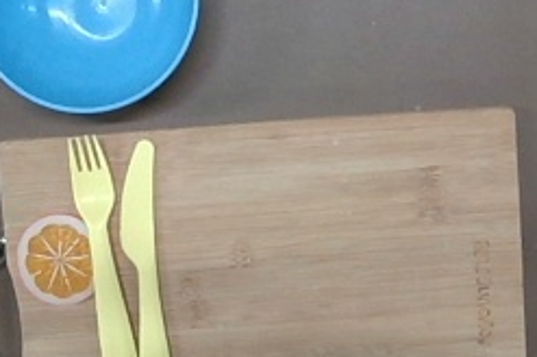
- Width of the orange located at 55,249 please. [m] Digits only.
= 0.046
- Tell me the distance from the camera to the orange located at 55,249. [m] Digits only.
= 0.533
